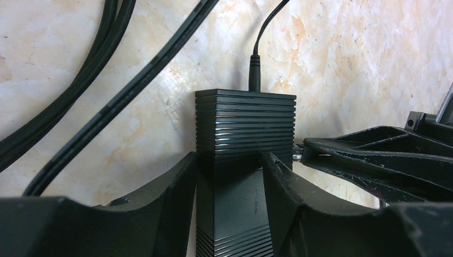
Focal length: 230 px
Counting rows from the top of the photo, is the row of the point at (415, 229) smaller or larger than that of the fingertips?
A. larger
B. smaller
A
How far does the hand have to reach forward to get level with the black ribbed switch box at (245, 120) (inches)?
0.5 in
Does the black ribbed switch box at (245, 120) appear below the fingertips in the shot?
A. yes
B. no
B
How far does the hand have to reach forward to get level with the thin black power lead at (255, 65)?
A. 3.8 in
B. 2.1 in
B
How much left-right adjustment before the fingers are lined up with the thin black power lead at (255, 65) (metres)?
0.017 m to the right
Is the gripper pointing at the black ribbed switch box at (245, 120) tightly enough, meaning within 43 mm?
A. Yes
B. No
A
